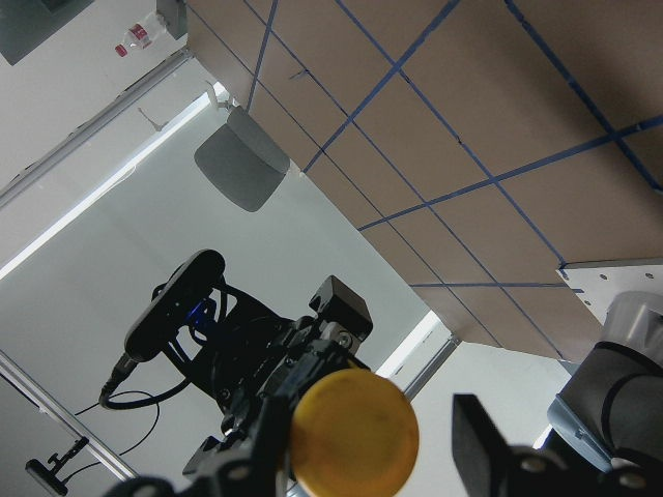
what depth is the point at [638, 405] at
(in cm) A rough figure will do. approx. 57 cm
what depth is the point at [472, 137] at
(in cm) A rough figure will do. approx. 74 cm
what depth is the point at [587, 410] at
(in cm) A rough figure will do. approx. 63 cm
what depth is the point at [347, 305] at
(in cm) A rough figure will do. approx. 26 cm
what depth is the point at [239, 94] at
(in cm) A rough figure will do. approx. 134 cm
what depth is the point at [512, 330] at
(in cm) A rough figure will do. approx. 118 cm
